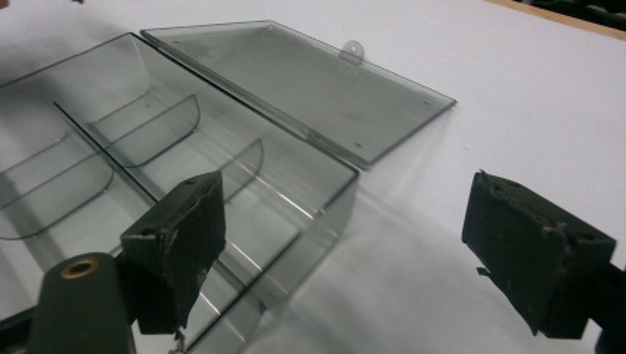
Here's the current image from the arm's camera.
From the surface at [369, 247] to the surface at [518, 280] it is 3.6in.
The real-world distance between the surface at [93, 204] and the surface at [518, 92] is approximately 11.6in.
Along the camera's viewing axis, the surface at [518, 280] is 2.9in out.
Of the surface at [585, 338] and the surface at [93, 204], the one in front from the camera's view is the surface at [585, 338].
